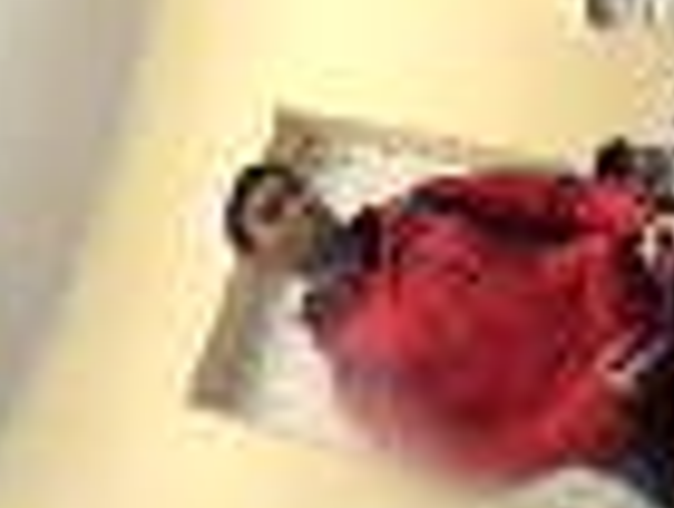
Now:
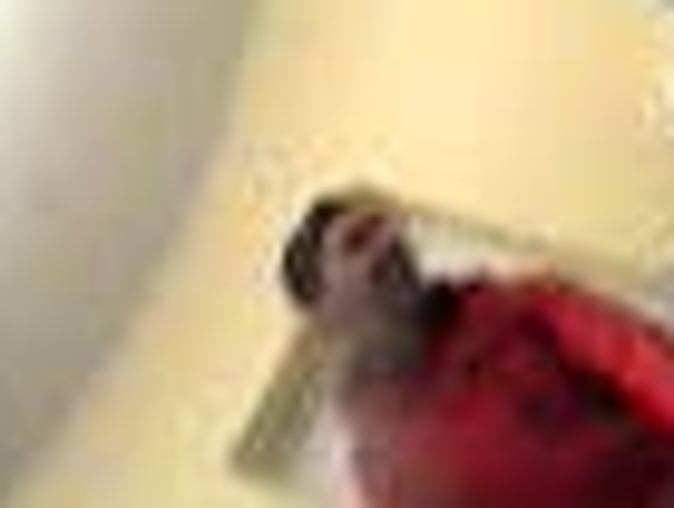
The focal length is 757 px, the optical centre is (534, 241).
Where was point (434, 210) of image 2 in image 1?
[357, 127]
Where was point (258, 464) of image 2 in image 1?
[215, 399]
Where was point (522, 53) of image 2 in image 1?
out of view
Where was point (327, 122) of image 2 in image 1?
[240, 59]
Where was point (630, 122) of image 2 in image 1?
[541, 23]
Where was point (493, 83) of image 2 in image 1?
out of view
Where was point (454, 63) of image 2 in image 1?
out of view
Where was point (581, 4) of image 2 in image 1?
out of view
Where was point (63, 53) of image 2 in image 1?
out of view
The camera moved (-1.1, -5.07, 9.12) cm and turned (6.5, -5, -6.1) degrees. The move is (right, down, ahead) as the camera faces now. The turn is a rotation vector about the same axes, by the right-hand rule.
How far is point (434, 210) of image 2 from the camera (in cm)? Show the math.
Match in image 1: (357, 127)
Lens distortion: small
With the camera's turn undone = (357, 127) rotated by (-6.5, 5, 6.1) degrees = (435, 201)
Disparity in y = 201 - 210 = -9 px, too small to triangulate
Depth ~ 336.6 cm
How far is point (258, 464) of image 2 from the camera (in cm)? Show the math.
Match in image 1: (215, 399)
Lens distortion: too large to triangulate
Depth ~ 292.7 cm
